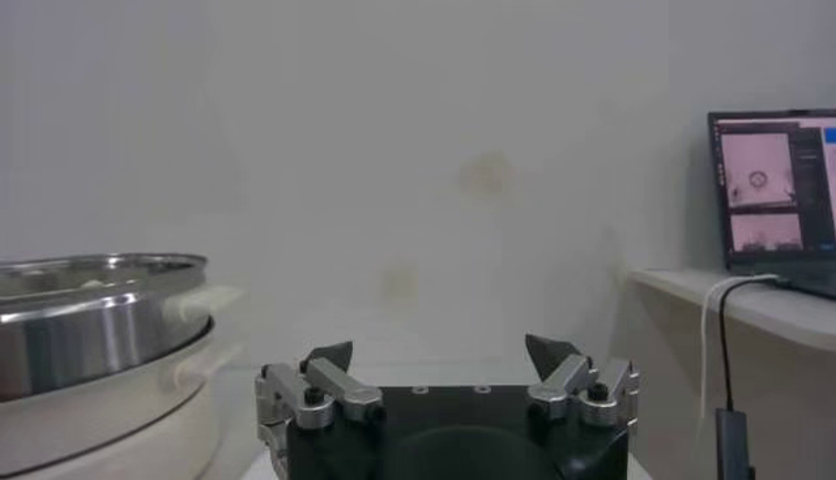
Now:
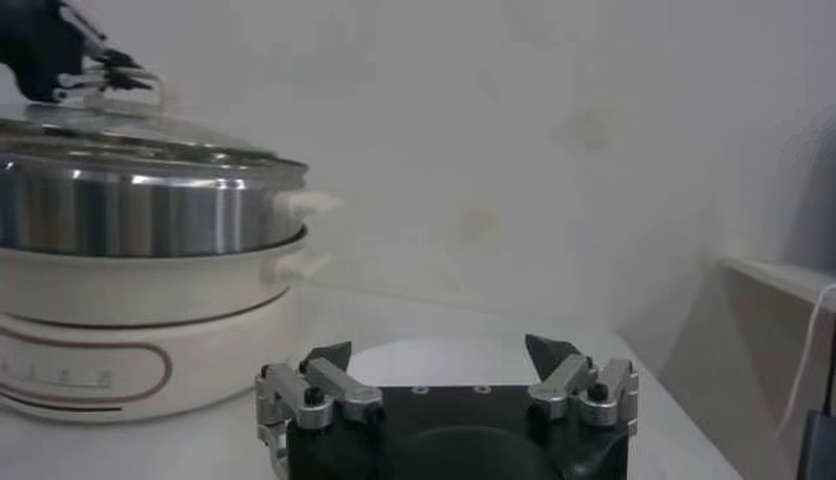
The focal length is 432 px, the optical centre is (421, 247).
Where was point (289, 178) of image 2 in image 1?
[183, 278]
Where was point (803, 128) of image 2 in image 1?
[670, 148]
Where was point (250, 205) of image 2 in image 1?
[143, 316]
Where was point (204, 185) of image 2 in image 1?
[87, 308]
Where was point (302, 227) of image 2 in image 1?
[208, 322]
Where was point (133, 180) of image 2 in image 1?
[3, 320]
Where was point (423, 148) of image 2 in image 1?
[335, 217]
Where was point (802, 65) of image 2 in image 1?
[655, 96]
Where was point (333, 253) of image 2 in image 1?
[263, 333]
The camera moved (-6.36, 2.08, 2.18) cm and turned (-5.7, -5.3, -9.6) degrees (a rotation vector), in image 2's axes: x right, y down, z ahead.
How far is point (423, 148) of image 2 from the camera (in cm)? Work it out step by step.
Match in image 1: (335, 217)
Lens distortion: small
With the camera's turn undone = (335, 217) rotated by (5.7, 5.3, 9.6) degrees = (385, 164)
Parallax in x = 385 - 423 = -38 px
Pixels from centre = 385 - 421 = -36 px
Depth = (focal length × move right - pixels from centre × move ahead) / parallax = (432 × (-6.36) - (-36) × 2.18) / (-38) = (-2747.52 - (-78.48)) / (-38) = -2669.04 / (-38) = 70.2 cm
